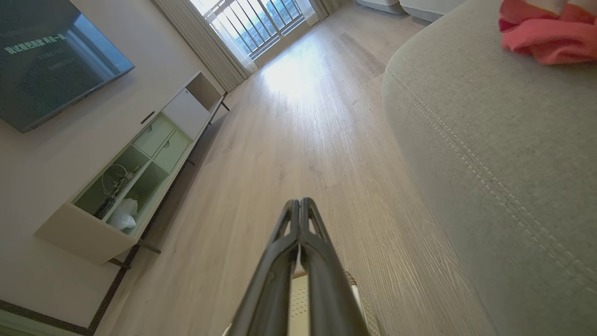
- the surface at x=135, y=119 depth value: 186 centimeters.
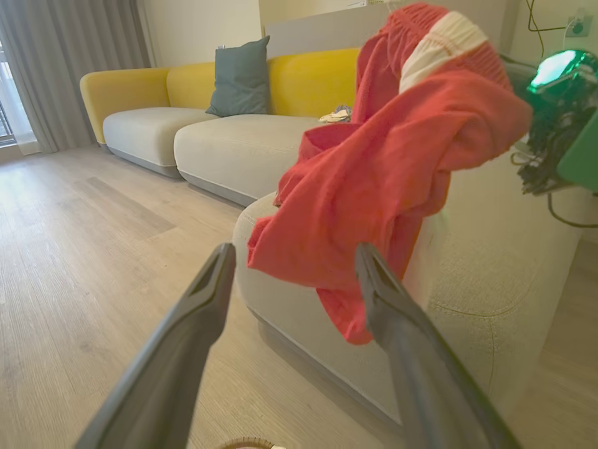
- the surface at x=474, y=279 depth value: 39 centimeters.
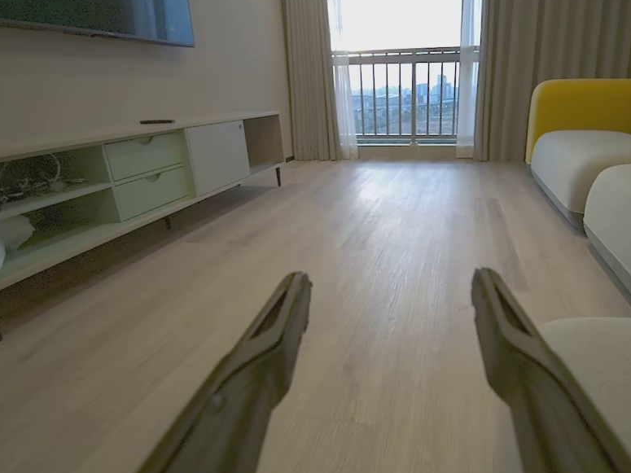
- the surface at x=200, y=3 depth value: 242 centimeters.
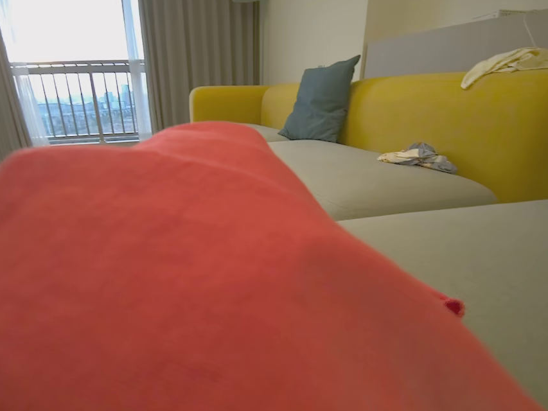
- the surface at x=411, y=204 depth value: 87 centimeters.
